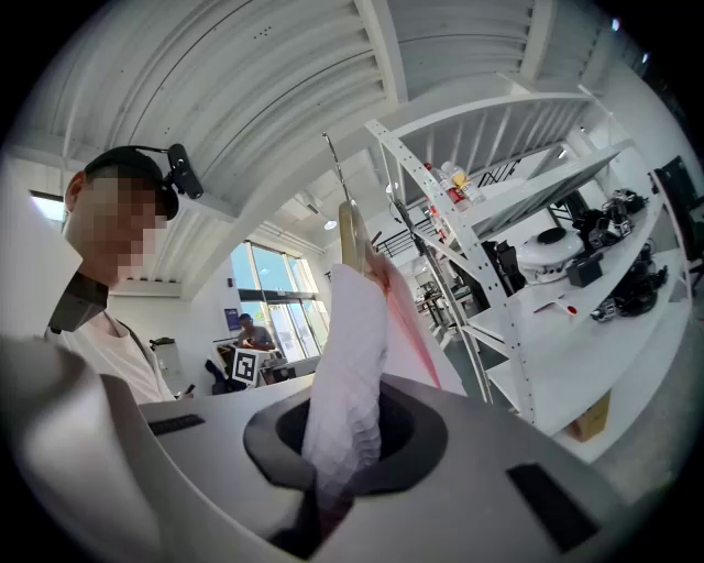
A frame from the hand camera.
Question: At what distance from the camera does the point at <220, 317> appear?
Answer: It's 264 centimetres away.

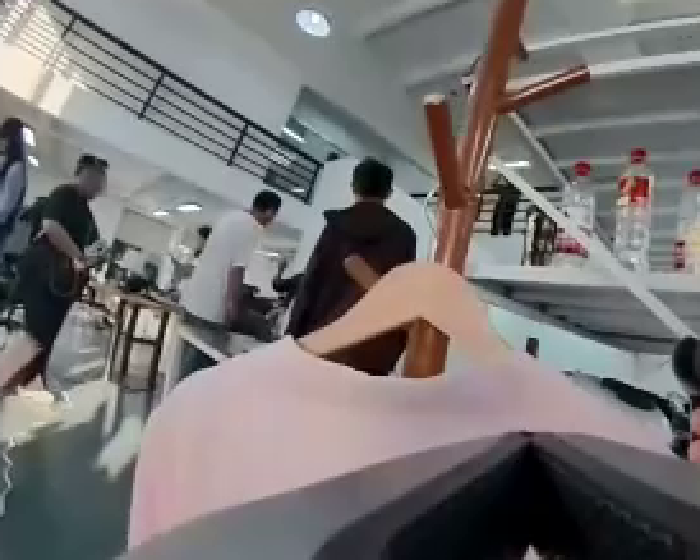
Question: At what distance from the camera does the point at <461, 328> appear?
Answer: It's 26 centimetres away.

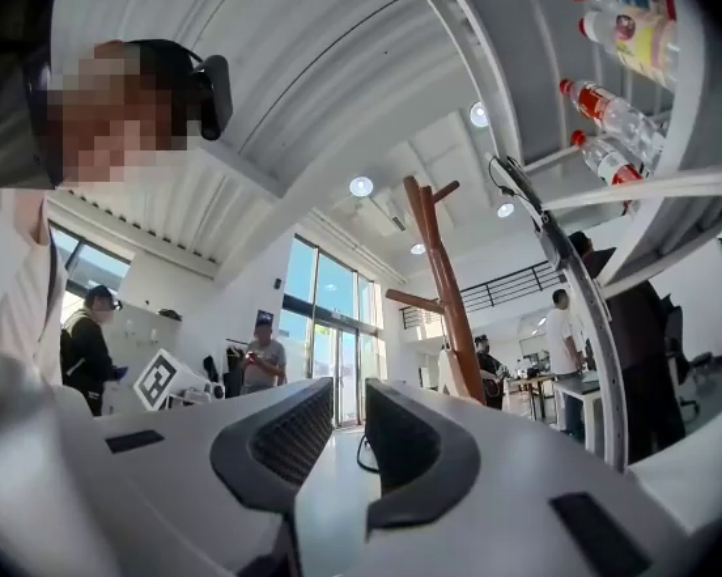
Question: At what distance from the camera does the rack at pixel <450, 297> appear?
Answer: It's 26 centimetres away.

